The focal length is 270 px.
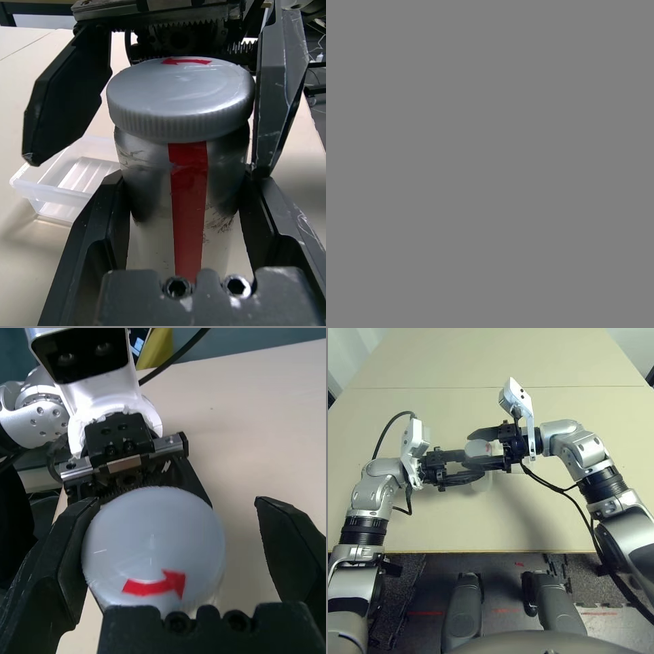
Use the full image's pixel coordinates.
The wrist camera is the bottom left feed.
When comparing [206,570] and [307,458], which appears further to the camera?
[307,458]

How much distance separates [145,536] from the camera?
0.305 feet

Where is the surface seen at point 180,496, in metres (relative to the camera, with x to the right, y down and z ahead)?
(0.007, 0.002, 0.109)

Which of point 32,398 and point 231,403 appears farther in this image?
point 231,403

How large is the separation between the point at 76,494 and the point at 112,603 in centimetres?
8.9

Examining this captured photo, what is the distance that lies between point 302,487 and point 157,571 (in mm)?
270

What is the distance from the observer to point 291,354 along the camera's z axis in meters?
0.551

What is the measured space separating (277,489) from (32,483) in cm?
138.1

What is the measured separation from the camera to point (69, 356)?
13.1 cm

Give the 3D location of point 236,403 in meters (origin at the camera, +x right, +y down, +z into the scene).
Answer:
(0.123, -0.147, 0.447)

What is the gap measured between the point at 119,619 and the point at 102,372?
132 mm

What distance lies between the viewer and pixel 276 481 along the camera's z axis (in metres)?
0.314

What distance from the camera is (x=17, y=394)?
20.9 cm

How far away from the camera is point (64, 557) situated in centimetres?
7.9

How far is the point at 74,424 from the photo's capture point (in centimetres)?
17.8

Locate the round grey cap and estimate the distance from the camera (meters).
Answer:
[154,546], 0.090 meters

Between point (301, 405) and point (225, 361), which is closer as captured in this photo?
point (301, 405)

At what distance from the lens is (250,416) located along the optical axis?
0.412m
